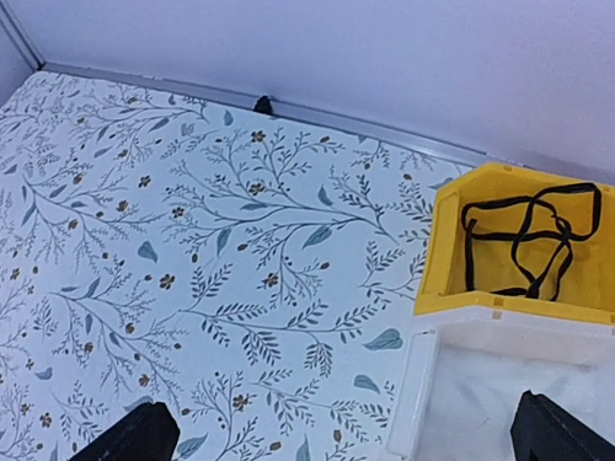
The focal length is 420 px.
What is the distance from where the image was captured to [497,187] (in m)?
0.32

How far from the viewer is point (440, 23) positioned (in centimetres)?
32.3

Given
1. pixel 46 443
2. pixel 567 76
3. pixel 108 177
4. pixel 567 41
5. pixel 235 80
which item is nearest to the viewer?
pixel 567 41

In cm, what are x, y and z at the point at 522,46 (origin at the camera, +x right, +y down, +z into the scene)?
(18.1, -15.6, 29.9)

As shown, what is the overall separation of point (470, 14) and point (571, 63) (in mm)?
97

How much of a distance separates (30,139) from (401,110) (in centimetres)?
58.0

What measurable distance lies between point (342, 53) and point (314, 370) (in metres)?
0.31

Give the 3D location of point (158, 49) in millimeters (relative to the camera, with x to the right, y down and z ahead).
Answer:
(-221, -260, 547)

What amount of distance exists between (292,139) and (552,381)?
361mm

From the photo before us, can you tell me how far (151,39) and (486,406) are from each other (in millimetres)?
598

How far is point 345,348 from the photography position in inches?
13.30

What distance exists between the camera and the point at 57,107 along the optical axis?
1.998 ft

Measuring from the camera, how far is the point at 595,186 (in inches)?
10.77

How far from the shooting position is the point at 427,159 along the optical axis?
41.9 centimetres

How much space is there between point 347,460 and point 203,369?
145 mm

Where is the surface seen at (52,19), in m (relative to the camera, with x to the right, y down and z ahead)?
(-0.466, -0.370, 0.592)

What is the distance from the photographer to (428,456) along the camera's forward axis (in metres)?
0.28

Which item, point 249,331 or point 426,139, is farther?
point 426,139

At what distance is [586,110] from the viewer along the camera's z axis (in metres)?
0.31

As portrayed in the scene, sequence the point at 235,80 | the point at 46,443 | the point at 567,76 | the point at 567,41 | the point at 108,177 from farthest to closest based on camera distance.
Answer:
the point at 235,80 → the point at 108,177 → the point at 46,443 → the point at 567,76 → the point at 567,41

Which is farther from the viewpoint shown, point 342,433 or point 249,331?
point 249,331

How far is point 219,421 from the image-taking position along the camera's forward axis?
0.32 metres
